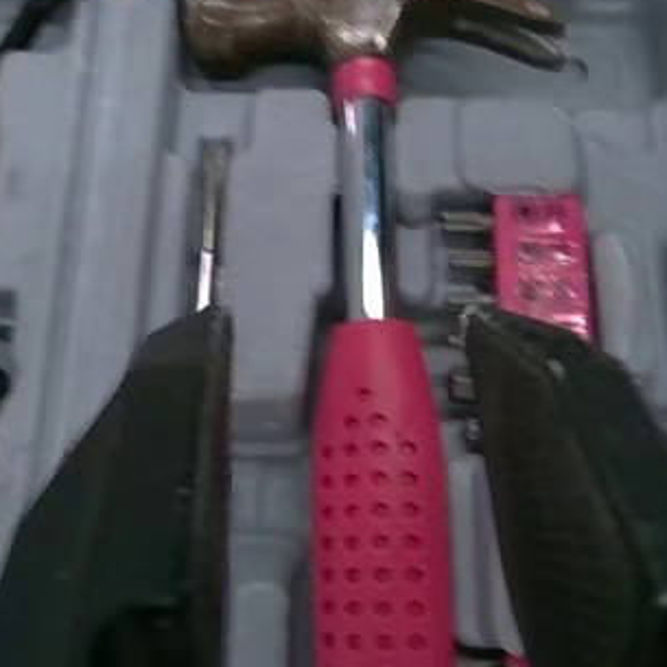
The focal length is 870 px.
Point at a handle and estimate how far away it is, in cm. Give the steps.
Position in the image: (383, 598)
Endpoints: (314, 548), (449, 544)
Apparent size = √((449 − 314)² + (548 − 544)²) = 135 px
Actual size ≈ 2.1 cm
Depth = focal length × actual size ÷ apparent size = 870 × 2.1 ÷ 135 = 13.5 cm
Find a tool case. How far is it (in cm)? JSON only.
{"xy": [101, 114], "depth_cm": 16.4}
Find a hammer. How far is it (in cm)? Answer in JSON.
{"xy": [348, 5], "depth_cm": 17.2}
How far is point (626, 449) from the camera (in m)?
0.068
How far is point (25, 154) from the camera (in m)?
0.165
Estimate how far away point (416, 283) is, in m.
0.159
